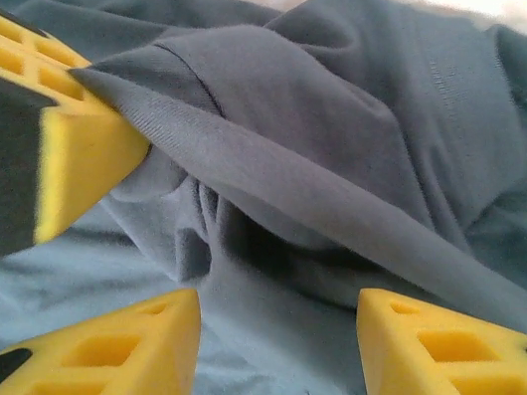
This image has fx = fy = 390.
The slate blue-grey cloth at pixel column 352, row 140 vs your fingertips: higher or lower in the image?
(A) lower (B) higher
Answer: B
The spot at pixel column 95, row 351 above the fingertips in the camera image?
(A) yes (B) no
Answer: B
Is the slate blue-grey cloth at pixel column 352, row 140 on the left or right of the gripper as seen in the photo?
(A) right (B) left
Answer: A
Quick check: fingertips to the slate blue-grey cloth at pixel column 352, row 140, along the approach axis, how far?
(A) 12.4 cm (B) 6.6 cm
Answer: B
